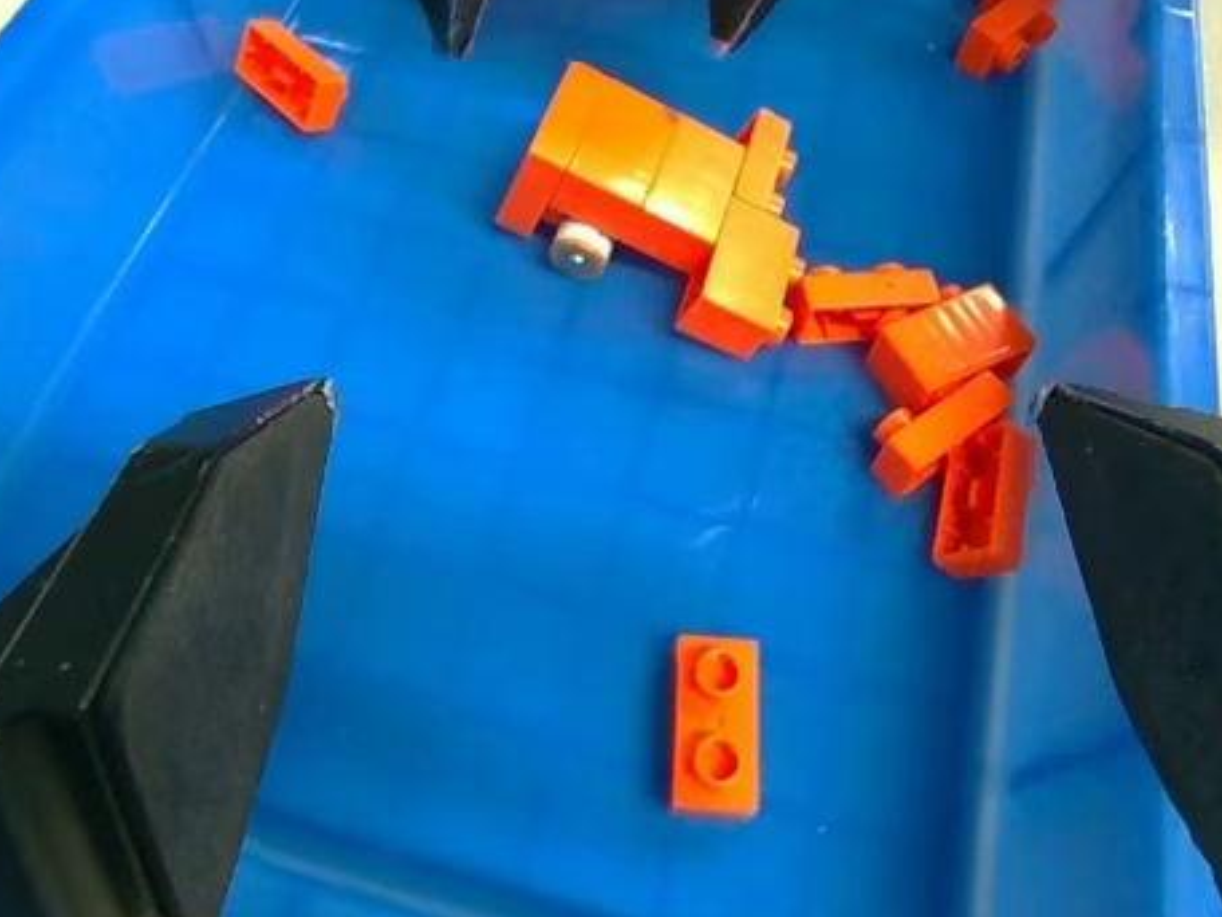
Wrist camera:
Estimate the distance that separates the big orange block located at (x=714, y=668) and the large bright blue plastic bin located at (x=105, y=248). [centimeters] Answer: 15.5
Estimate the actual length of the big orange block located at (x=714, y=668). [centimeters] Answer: 2.9
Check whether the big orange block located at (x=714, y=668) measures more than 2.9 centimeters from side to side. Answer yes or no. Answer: no
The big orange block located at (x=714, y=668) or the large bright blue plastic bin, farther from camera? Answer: large bright blue plastic bin
